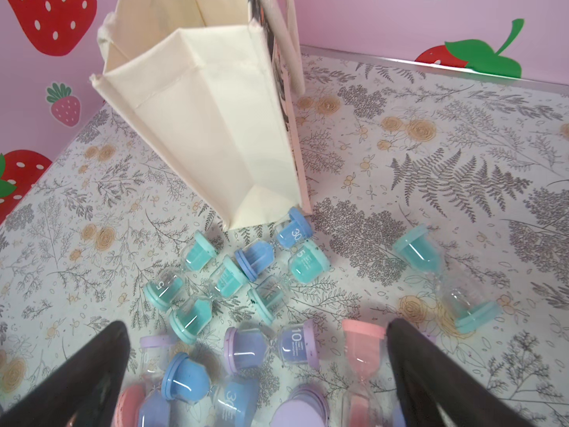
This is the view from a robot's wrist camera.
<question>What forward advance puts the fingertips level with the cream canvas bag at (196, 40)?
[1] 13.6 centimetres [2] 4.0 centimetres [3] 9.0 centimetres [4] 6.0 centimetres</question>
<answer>[1] 13.6 centimetres</answer>
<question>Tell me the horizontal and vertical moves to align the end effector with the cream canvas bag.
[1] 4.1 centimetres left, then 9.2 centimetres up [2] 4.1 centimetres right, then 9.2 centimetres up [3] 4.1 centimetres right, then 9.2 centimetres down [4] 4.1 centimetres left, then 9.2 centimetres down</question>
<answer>[1] 4.1 centimetres left, then 9.2 centimetres up</answer>
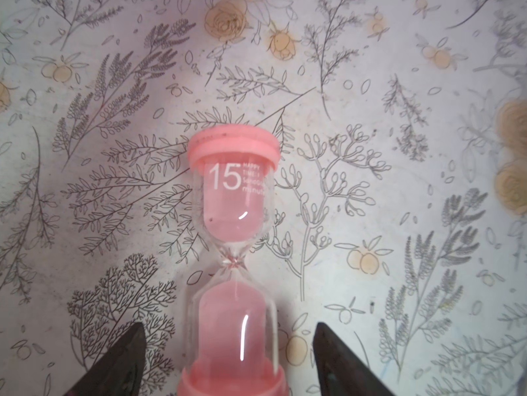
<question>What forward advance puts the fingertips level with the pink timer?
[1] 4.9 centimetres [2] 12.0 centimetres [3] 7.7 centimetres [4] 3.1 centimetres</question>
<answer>[4] 3.1 centimetres</answer>
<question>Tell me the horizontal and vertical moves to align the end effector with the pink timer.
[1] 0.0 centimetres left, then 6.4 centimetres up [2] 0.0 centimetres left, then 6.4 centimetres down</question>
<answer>[1] 0.0 centimetres left, then 6.4 centimetres up</answer>
